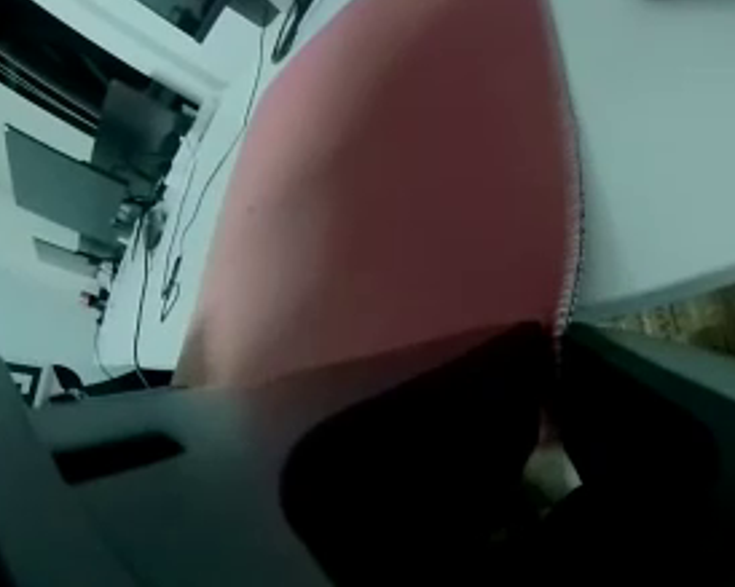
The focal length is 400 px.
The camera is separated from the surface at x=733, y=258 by 7.5 cm.
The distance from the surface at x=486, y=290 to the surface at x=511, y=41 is 11.2 cm.
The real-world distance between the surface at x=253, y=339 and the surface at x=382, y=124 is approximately 16.2 cm.
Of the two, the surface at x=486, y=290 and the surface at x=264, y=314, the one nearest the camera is the surface at x=486, y=290.
